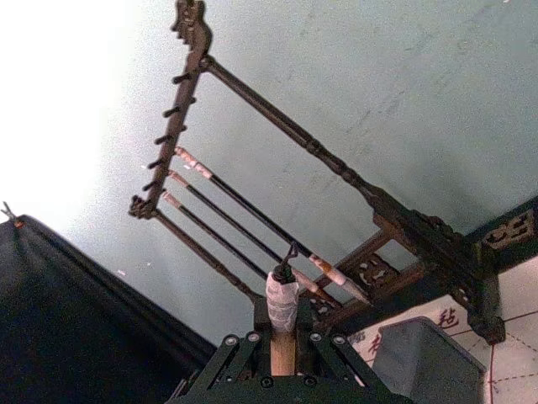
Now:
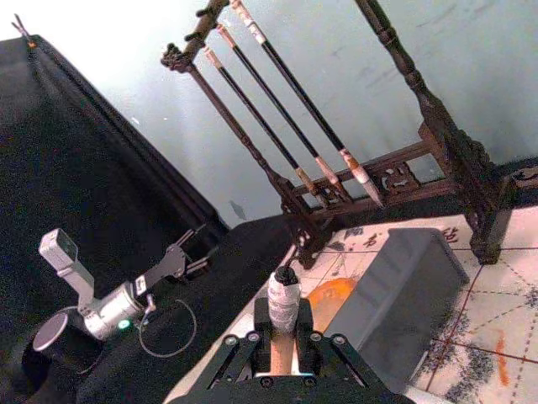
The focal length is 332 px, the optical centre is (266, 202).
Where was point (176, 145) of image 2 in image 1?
[163, 287]
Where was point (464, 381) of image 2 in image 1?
out of view
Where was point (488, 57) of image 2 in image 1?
[415, 143]
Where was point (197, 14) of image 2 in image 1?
[150, 167]
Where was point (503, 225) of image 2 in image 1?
[495, 293]
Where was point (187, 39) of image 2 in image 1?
[145, 188]
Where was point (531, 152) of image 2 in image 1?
[493, 214]
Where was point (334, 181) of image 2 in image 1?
[314, 289]
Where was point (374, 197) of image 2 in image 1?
[358, 296]
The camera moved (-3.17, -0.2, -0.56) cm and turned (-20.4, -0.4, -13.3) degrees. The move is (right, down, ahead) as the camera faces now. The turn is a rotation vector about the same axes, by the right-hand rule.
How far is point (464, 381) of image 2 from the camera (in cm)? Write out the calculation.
Match in image 1: out of view, so can't triangulate
Depth by eye ≈ 22.0 cm
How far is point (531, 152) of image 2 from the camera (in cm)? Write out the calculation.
Match in image 1: (493, 214)
Lens distortion: small
Without the rotation = (493, 214) rotated by (20.4, 0.4, 13.3) degrees = (506, 148)
Shift in x = 506 − 531 = -25 px
Pixels from centre = 506 − 266 = 240 px
Depth = (focal length × move right − pixels from centre × move ahead) / shift = (332 × (-3.17) − 240 × (-0.56)) / (-25) = (-1052.44 − (-134.4)) / (-25) = -918.04 / (-25) = 36.7 cm
